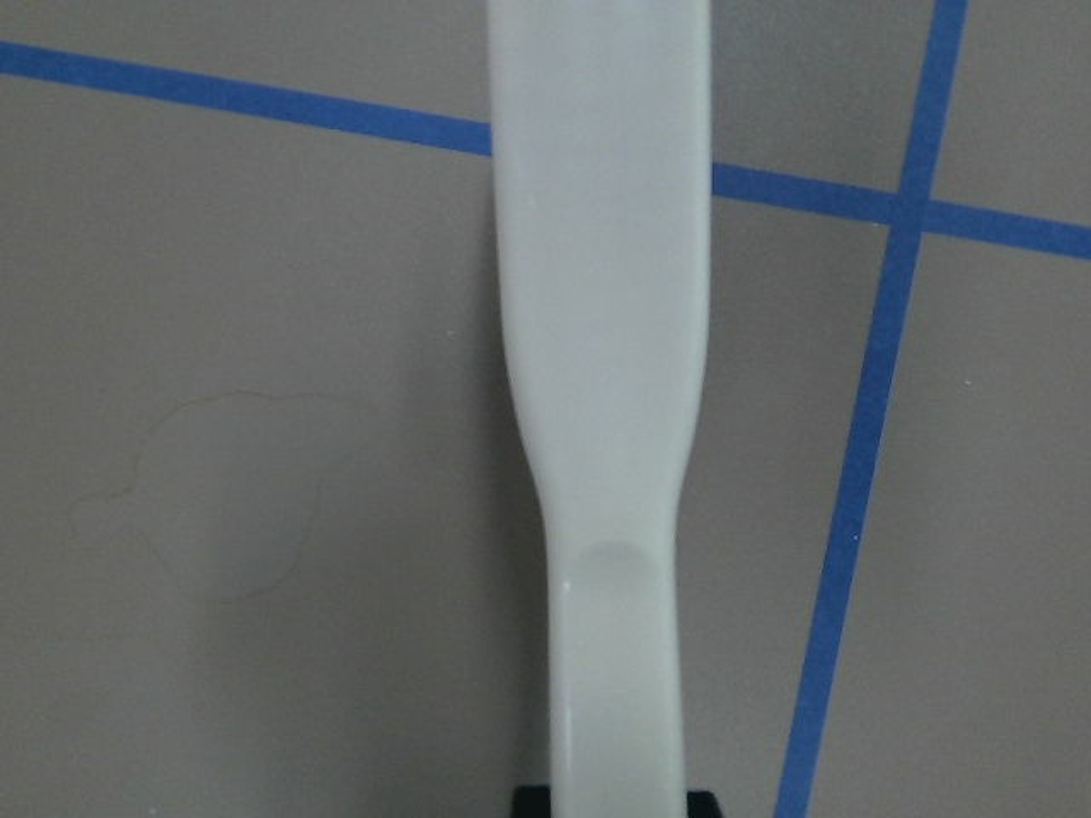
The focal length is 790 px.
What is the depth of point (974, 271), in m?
0.244
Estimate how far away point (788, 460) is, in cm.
24.8
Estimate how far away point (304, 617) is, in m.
0.255
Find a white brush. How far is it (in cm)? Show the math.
Position in the image: (600, 80)
Edge pixels: (517, 409), (696, 407)
Size in the image = √((696 - 517)² + (409 - 407)²) = 179 px
Actual size ≈ 2.7 cm
Depth = focal length · actual size / size in the image = 790 · 2.7 / 179 = 11.9 cm
